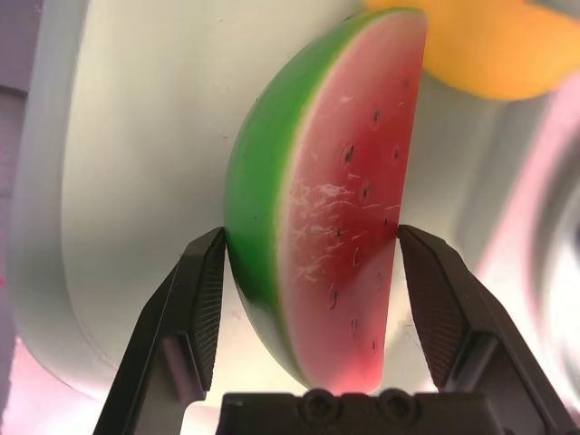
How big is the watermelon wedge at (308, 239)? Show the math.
Actual size ≈ 10.9 cm
Endpoints: (291, 374), (336, 28)
Size in the image = √((336 - 291)² + (374 - 28)²) = 349 px
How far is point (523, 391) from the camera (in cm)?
7.4
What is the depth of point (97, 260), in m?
0.172
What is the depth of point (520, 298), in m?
0.192
